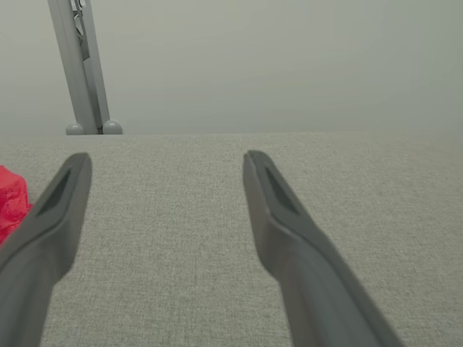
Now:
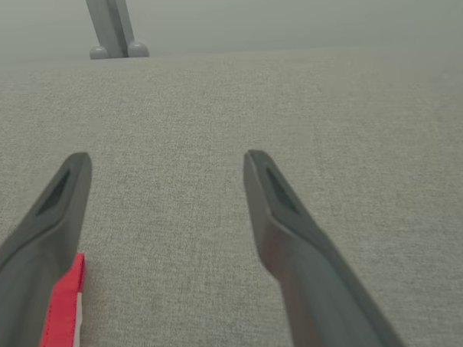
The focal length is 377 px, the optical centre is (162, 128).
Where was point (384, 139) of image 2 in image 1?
[335, 210]
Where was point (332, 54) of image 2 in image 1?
[288, 137]
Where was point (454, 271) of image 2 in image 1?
[399, 322]
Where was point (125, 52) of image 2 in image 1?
[100, 130]
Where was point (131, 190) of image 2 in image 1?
[113, 252]
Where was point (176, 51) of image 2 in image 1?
[148, 130]
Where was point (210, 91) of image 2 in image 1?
[184, 165]
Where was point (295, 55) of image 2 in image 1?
[257, 137]
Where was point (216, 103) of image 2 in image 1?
[190, 176]
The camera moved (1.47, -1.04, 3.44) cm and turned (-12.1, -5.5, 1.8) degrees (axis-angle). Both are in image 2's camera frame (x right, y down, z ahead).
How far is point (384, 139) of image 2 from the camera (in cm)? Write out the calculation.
Same point in image 1: (335, 210)
Lens distortion: small
With the camera's turn undone = (335, 210) rotated by (12.1, 5.5, -1.8) degrees = (378, 125)
Shift in y = 125 - 139 = -14 px
Pixels from centre = 125 - 128 = -3 px
Depth = (focal length · move down - pixels from centre · move ahead) / shift = (377 · (-1.04) - (-3) · 3.44) / (-14) = (-392.08 - (-10.32)) / (-14) = -381.76 / (-14) = 27.3 cm
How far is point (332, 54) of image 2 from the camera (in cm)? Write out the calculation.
Same point in image 1: (288, 137)
Lens distortion: small
With the camera's turn undone = (288, 137) rotated by (12.1, 5.5, -1.8) degrees = (332, 50)
Shift in y = 50 - 54 = -4 px, too small to triangulate
Estimated depth ≈ 37.3 cm
